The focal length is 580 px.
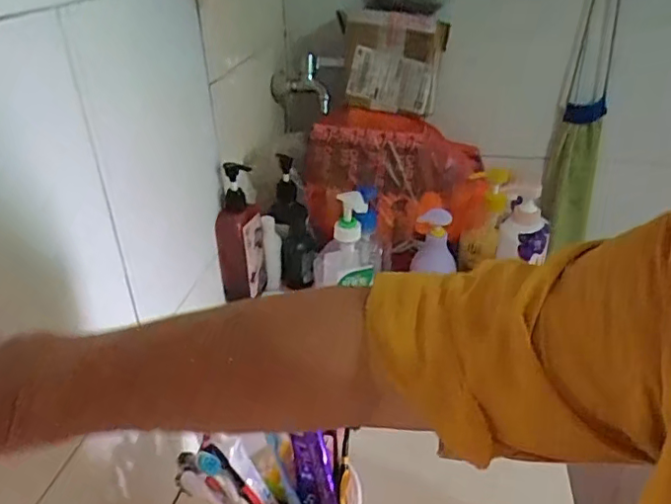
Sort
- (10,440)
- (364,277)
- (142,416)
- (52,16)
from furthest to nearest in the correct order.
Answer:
(364,277) > (52,16) > (142,416) > (10,440)

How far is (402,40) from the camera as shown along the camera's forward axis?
0.725m

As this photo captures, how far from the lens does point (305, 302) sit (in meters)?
0.342

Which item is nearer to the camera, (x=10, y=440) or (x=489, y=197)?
(x=10, y=440)

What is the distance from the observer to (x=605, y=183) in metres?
0.893

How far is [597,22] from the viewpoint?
2.754 ft

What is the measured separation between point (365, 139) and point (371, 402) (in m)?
0.563

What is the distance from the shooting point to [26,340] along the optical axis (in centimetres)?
29.6

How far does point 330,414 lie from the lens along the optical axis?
1.113 ft

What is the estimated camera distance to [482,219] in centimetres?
91.4

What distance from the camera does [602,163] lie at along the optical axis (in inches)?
34.03

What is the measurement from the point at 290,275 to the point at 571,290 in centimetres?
60.9

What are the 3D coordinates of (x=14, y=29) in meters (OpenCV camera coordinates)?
(-0.227, -0.157, 0.407)

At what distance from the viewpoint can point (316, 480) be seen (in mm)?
590

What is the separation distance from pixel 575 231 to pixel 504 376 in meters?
0.779

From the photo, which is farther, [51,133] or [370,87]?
[370,87]

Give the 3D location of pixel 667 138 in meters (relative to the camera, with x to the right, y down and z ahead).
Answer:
(0.492, -0.167, 0.852)

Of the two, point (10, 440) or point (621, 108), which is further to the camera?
point (621, 108)

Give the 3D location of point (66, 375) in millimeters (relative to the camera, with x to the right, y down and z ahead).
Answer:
(-135, 62, 289)

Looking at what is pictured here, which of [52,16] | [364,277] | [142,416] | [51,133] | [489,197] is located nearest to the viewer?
[142,416]

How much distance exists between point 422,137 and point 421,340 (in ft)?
1.856

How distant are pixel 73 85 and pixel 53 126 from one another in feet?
0.125

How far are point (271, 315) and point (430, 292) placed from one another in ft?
0.305
